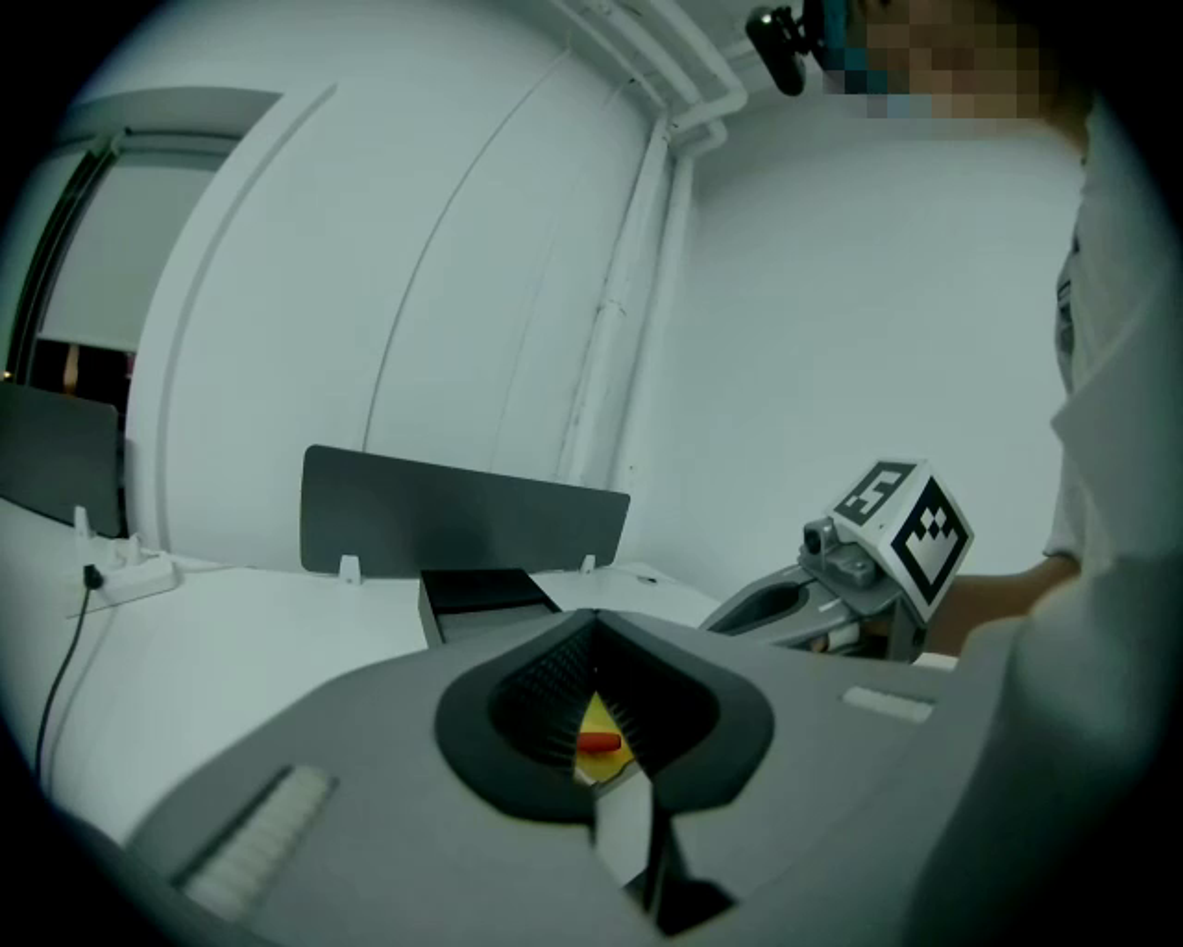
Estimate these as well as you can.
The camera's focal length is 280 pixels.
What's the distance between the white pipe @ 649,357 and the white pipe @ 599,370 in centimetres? 25.9 centimetres.
